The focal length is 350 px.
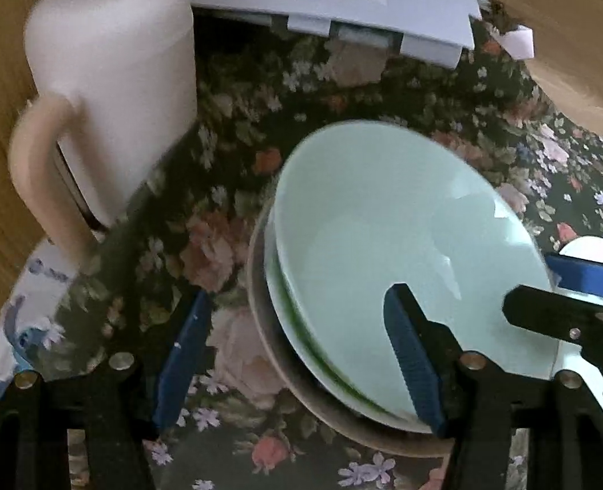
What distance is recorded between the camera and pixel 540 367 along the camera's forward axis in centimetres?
12.5

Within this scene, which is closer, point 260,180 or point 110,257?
point 110,257

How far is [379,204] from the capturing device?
175mm

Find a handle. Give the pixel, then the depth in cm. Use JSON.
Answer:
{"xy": [39, 159], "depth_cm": 9.7}

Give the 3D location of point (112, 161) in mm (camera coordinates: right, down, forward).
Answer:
(-89, -37, 144)

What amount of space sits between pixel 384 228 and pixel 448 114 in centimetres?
20.6

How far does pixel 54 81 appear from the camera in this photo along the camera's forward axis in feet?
0.332

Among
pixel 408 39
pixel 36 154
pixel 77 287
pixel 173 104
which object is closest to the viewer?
pixel 36 154

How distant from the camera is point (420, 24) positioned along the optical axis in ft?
0.551

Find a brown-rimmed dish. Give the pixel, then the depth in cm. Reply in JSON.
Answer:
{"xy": [298, 382], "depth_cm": 11.3}

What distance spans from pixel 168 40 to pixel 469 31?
17.2 cm

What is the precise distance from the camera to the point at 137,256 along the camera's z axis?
0.495 feet

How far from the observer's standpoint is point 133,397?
68 mm

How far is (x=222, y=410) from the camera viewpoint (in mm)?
159

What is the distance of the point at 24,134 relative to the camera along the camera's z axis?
0.091 meters

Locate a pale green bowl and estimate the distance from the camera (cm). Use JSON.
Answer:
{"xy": [401, 256], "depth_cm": 17.9}

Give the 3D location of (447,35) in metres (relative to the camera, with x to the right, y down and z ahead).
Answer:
(0.086, -0.119, 0.165)

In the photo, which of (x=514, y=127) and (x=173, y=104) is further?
(x=514, y=127)

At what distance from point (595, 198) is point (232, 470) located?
0.428 metres

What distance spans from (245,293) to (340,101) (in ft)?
0.623
